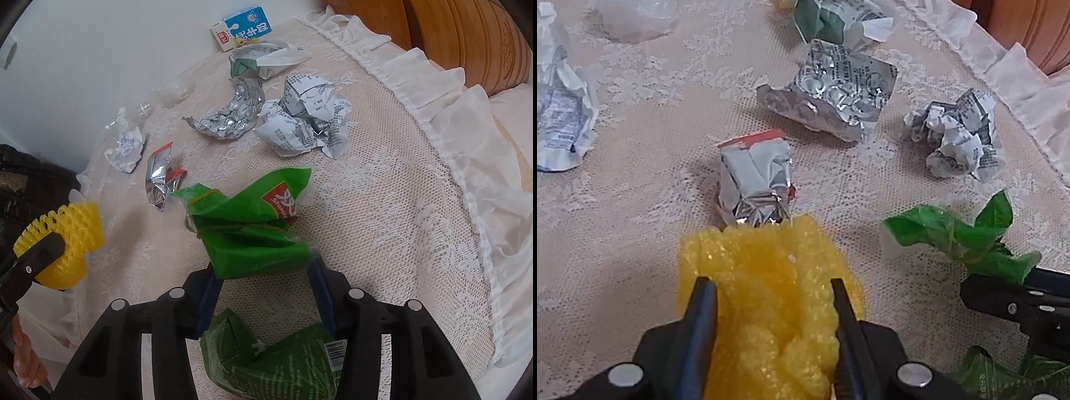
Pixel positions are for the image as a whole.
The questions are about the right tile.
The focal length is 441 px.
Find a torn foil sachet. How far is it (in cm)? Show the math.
Location: (753, 183)
Opposite edges: (718, 183), (791, 175)
Span in pixels = sqrt((791 - 718)**2 + (183 - 175)**2) = 73 px
Physical span ~ 3.9 cm
Depth = focal length * physical span / span in pixels = 441 * 3.9 / 73 = 23.6 cm
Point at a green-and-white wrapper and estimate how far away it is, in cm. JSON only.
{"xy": [833, 15], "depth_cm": 32.4}
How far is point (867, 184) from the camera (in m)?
0.274
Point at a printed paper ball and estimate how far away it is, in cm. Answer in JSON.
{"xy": [957, 143], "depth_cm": 25.0}
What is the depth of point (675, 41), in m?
0.330
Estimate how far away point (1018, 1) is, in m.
0.547
